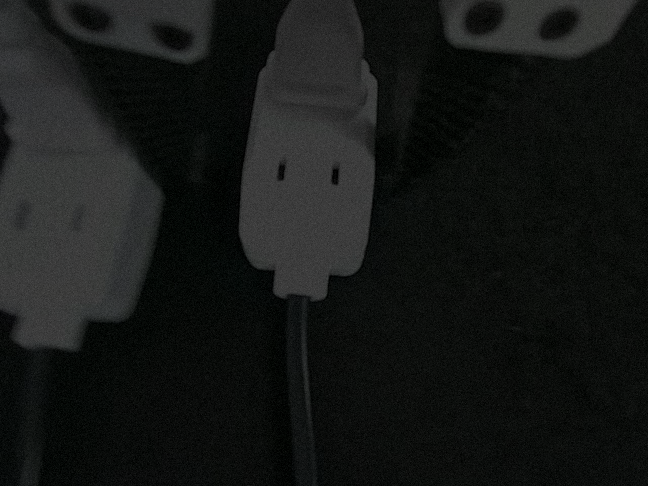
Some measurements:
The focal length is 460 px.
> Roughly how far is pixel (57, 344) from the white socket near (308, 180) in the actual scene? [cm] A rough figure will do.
About 6 centimeters
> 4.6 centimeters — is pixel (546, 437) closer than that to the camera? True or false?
False
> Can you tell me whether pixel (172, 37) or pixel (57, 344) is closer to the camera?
Pixel (172, 37)
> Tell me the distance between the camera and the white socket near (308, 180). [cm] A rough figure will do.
About 10 centimeters
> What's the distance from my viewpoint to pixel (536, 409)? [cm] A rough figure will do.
About 11 centimeters
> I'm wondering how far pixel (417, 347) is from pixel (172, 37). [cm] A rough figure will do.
About 8 centimeters
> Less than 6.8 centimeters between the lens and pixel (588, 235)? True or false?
False
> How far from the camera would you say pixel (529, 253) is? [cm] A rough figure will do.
About 12 centimeters
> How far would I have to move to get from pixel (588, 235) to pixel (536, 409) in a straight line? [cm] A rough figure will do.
About 5 centimeters
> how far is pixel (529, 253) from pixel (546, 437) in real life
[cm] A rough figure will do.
About 4 centimeters
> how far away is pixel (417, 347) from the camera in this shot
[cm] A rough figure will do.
About 11 centimeters
